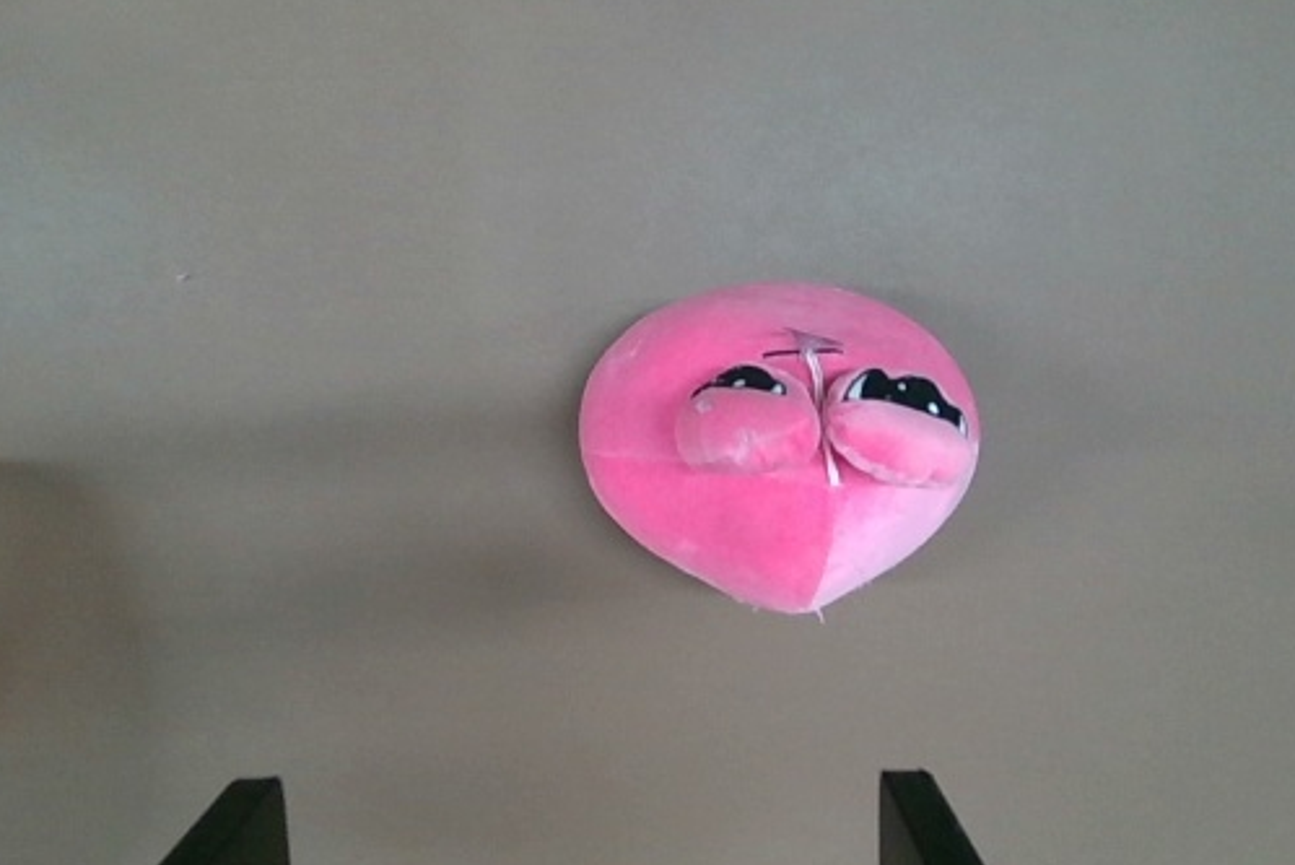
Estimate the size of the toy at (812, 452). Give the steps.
True size ≈ 16.8 cm
Opposite edges: (614, 346), (941, 522)
Size in the image = √((941 − 614)² + (522 − 346)²) = 371 px
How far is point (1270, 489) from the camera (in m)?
0.546
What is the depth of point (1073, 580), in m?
0.556
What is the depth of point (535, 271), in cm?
53.7
